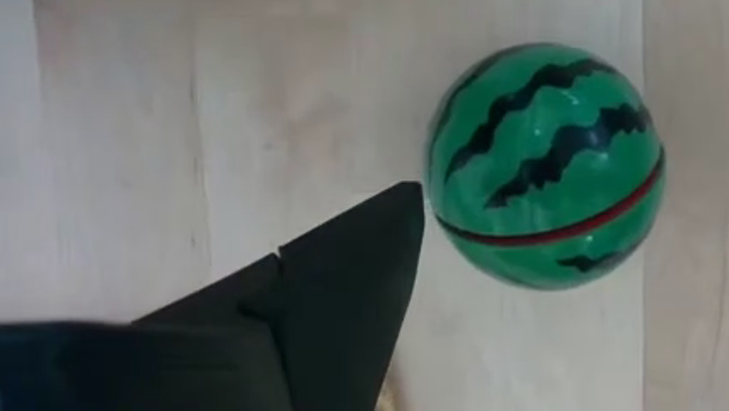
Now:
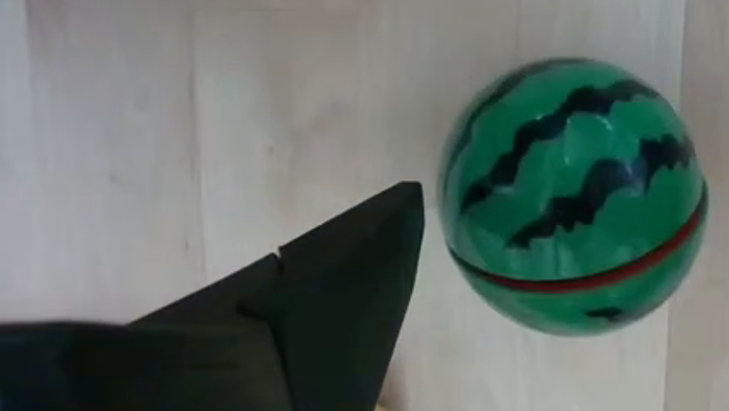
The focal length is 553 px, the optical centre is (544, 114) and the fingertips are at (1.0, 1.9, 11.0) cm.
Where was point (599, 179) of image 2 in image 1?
[564, 142]
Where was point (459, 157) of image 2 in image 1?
[441, 132]
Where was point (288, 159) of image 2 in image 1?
[284, 155]
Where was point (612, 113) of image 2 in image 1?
[574, 86]
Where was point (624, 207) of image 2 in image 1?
[588, 165]
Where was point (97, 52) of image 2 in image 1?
[102, 60]
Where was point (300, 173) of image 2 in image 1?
[296, 167]
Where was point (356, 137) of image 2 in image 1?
[347, 131]
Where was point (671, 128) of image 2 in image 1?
[629, 99]
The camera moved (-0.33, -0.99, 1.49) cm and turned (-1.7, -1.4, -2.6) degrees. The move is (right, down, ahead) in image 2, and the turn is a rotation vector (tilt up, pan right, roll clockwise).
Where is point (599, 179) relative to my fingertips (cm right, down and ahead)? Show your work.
In image 1: (564, 142)
Lens distortion: small
Without the rotation = (564, 142) rotated by (1.7, 1.4, 2.6) degrees = (577, 127)
Shift in y = 127 - 179 = -52 px
Pixels from centre = 127 - 114 = 13 px
Depth = (focal length * move down - pixels from centre * move ahead) / shift = (553 * (-0.99) - 13 * 1.49) / (-52) = (-547.47 - 19.37) / (-52) = -566.84 / (-52) = 10.9 cm
Right of the camera = (x - centre x) * depth / focal length = (599 - 544) * 10.9 / 553 = 1.1 cm
Down from the camera = (y - centre y) * depth / focal length = (179 - 114) * 10.9 / 553 = 1.3 cm
Offset = (right, down, depth) - fingertips = (1.1, 1.3, 10.9) - (1.0, 1.9, 11.0) = (0.1, -0.6, -0.1) cm
Between the fingers? yes
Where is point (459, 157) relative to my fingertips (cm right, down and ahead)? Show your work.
In image 1: (441, 132)
Lens distortion: small
Without the rotation = (441, 132) rotated by (1.7, 1.4, 2.6) degrees = (455, 111)
Shift in y = 111 - 157 = -46 px
Pixels from centre = 111 - 114 = -3 px
Depth = (focal length * move down - pixels from centre * move ahead) / shift = (553 * (-0.99) - (-3) * 1.49) / (-46) = (-547.47 - (-4.47)) / (-46) = -543 / (-46) = 11.8 cm
Right of the camera = (x - centre x) * depth / focal length = (459 - 544) * 11.8 / 553 = -1.8 cm
Down from the camera = (y - centre y) * depth / focal length = (157 - 114) * 11.8 / 553 = 0.9 cm
Offset = (right, down, depth) - fingertips = (-1.8, 0.9, 11.8) - (1.0, 1.9, 11.0) = (-2.8, -1.0, 0.8) cm
Between the fingers? maybe
